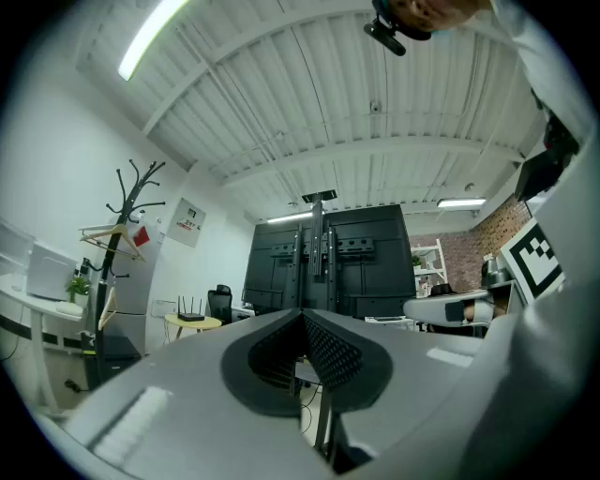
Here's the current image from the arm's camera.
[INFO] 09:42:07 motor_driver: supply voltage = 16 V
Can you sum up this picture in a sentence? A fisheye view from a gripper shows a white-walled room with the back of a large screen on a stand, a black coat rack on the left and part of a person at the top right.
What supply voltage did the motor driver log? 16 V
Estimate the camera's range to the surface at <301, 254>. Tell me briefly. About 3 feet.
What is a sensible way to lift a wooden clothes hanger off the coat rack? Grip it near its hook and lift it up clear of the peg before pulling it away.
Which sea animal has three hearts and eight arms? The octopus has three hearts and eight arms.
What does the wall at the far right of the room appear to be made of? Brick
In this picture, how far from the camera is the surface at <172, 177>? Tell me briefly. Depth: 5 feet.
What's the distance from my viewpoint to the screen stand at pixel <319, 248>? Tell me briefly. Somewhere near 3 feet.
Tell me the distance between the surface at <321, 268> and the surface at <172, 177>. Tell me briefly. About 8 feet, straight-line.
